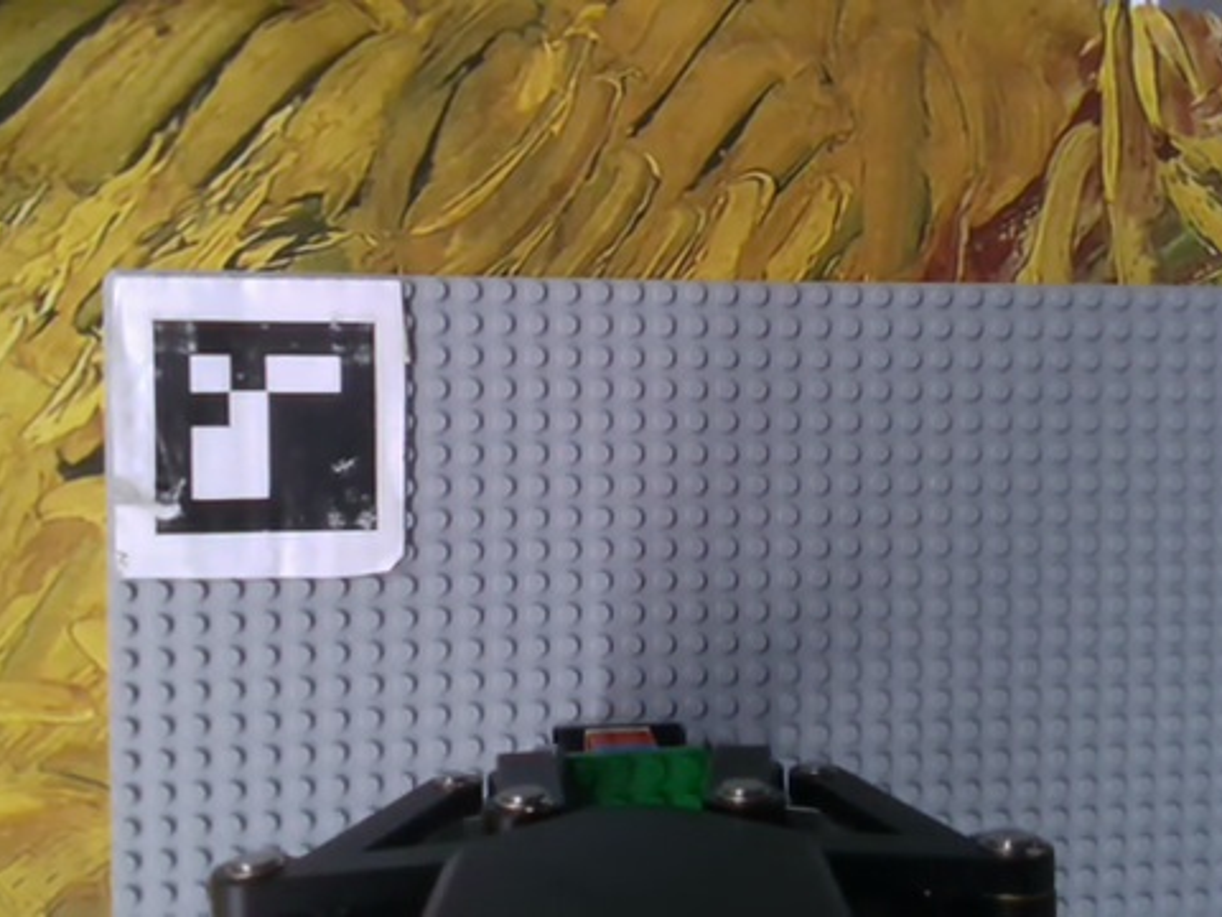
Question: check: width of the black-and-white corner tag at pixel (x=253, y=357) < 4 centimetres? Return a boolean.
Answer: false

